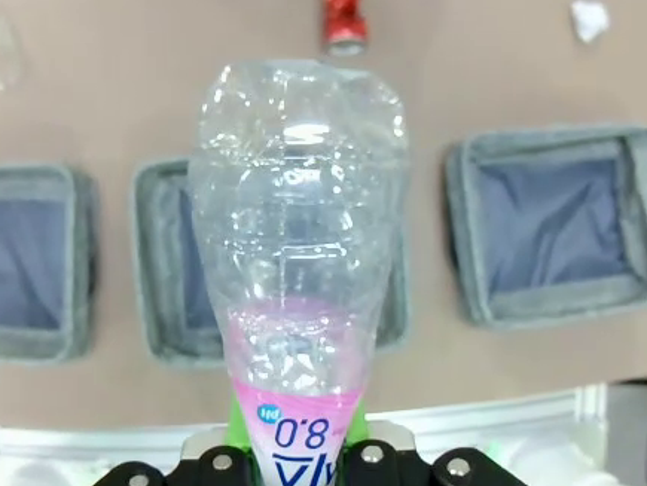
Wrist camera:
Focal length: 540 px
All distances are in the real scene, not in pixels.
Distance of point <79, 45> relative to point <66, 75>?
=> 1.7 inches
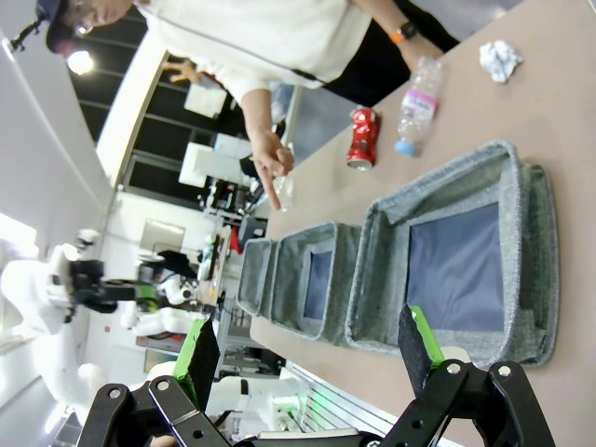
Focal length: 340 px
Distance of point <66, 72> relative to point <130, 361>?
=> 165.5 inches
